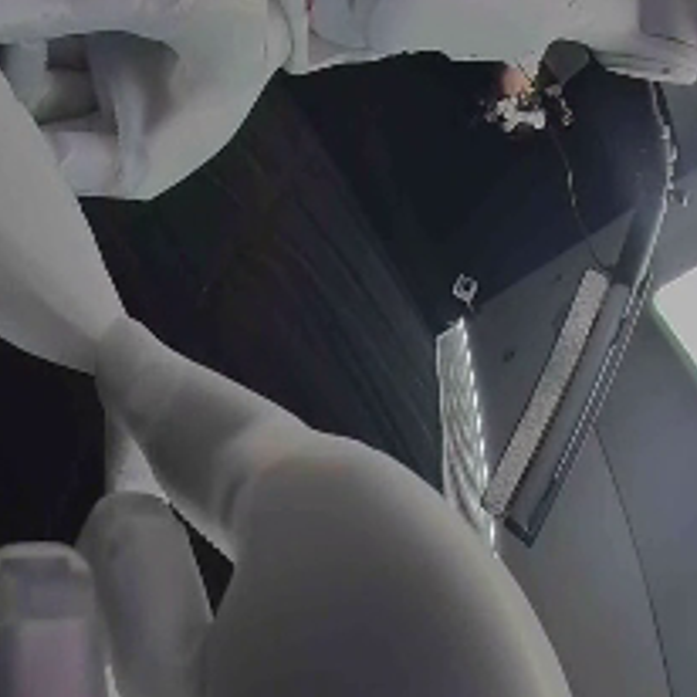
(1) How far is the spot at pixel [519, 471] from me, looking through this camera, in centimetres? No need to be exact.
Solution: 71 cm.
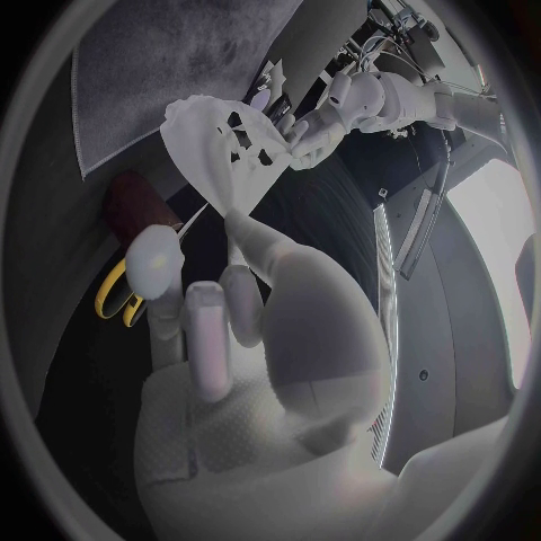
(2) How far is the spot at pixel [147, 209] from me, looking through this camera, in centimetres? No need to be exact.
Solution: 15 cm.
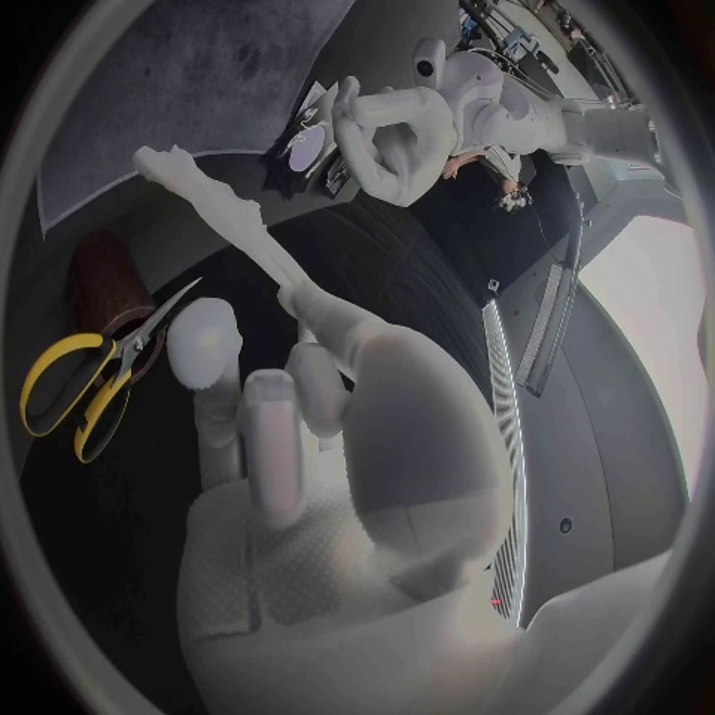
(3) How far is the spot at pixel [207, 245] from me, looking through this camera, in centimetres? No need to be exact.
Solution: 25 cm.
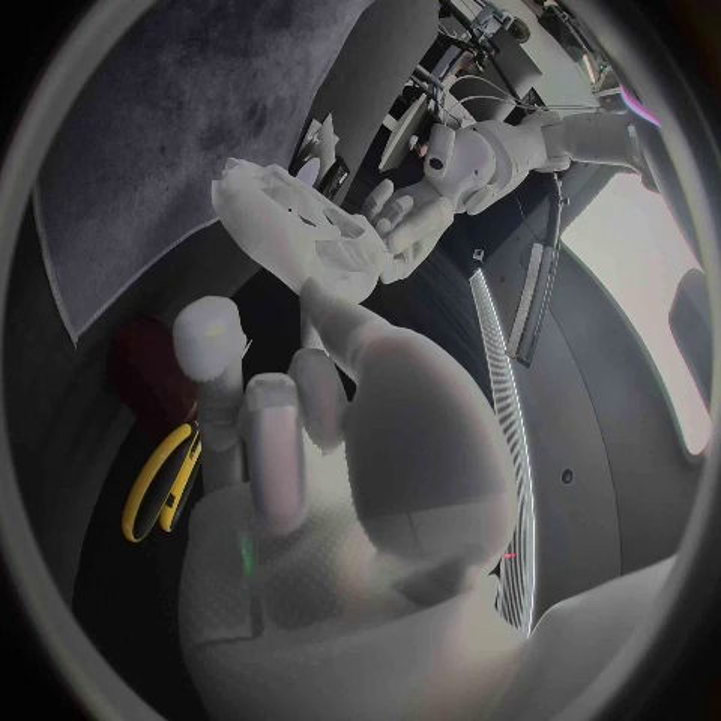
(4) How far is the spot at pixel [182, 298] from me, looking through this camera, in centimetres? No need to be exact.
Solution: 19 cm.
